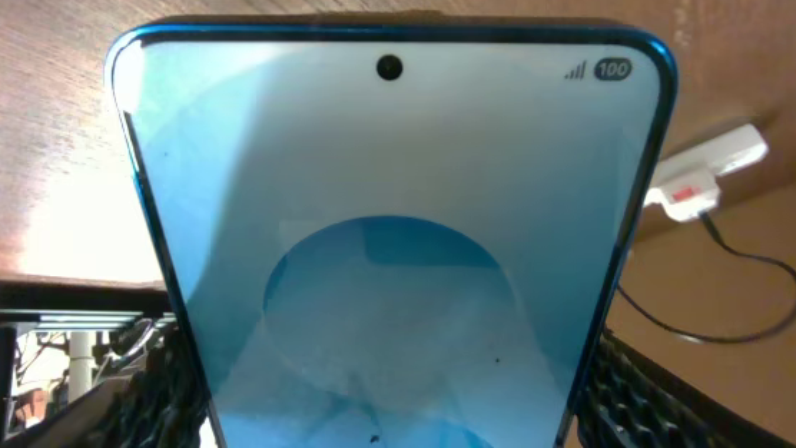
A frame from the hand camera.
**Question:** What's the depth to the phone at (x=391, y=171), in cm?
**Answer:** 6.6 cm

**Question:** State the up/down offset of the phone from the gripper's pointing line in the end effector's frame. Report lengths in cm.
**Answer:** up: 4.6 cm

